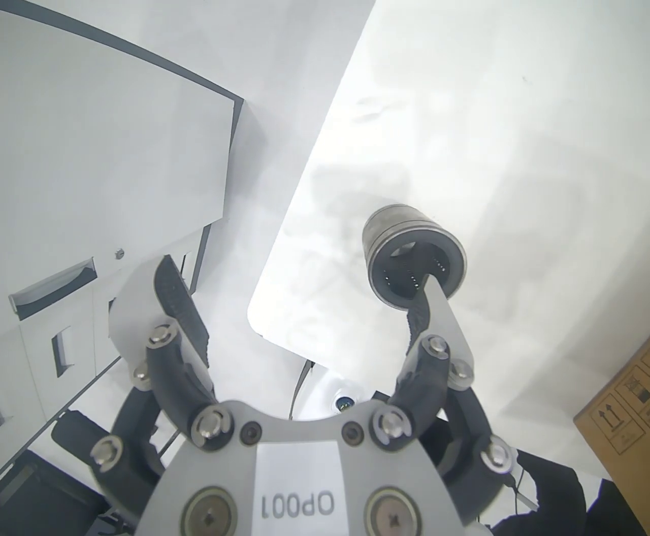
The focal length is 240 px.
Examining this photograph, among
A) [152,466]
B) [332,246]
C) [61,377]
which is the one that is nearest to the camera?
[152,466]

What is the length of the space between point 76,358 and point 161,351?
656mm

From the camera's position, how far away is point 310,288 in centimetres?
22.5

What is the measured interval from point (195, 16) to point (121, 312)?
3.108 feet

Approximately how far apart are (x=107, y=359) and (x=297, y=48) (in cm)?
98.2

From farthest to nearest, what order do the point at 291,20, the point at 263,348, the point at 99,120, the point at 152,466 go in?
the point at 263,348, the point at 291,20, the point at 99,120, the point at 152,466

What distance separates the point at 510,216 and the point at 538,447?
0.959 feet

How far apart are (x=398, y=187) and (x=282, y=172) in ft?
2.163

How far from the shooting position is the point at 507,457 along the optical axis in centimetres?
6.2

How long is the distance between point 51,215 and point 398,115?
426 mm

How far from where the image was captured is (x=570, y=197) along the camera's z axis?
164 millimetres

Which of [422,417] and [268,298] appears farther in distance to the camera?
[268,298]

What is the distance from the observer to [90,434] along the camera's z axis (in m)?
0.967

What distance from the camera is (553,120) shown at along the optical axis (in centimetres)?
14.8

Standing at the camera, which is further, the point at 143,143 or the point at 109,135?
the point at 143,143

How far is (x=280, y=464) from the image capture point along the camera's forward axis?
0.054 meters

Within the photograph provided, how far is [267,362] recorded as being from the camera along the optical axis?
112.8cm

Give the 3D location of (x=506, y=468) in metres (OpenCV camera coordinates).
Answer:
(0.054, 0.055, 0.060)

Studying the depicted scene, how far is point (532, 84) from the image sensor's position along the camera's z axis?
142 mm

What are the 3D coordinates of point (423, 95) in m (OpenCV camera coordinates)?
(0.076, -0.112, 0.155)

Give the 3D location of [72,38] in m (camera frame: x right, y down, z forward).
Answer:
(-0.281, -0.269, 0.247)

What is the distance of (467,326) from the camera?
215 millimetres

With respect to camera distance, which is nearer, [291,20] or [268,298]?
[268,298]
